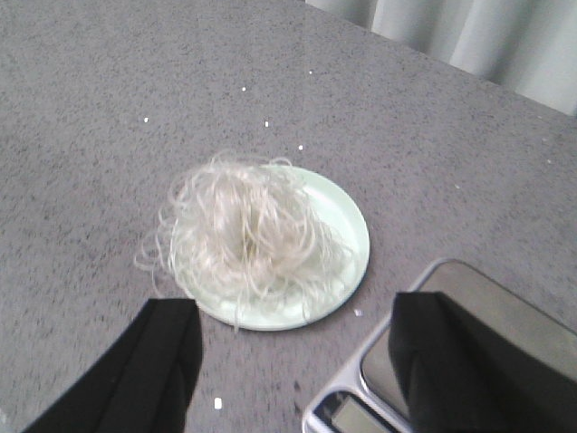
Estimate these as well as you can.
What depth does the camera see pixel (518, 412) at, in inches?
2.8 inches.
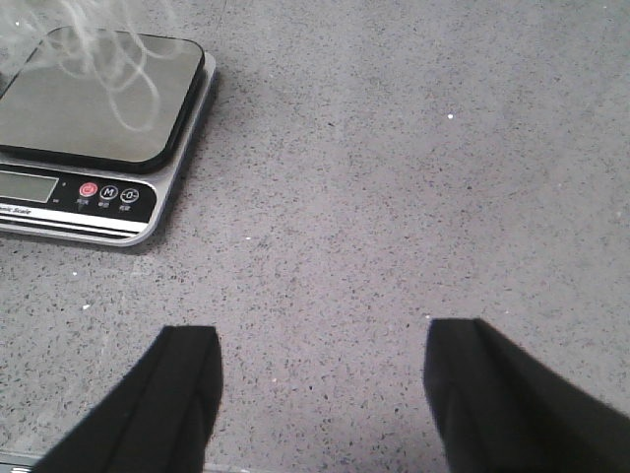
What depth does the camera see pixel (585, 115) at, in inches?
17.3 inches.
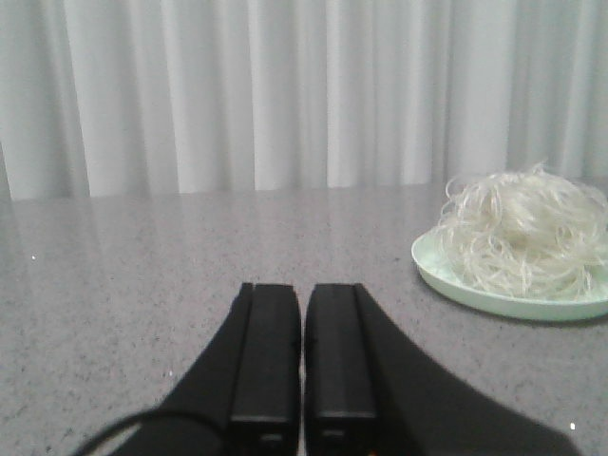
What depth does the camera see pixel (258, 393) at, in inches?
3.0 inches.
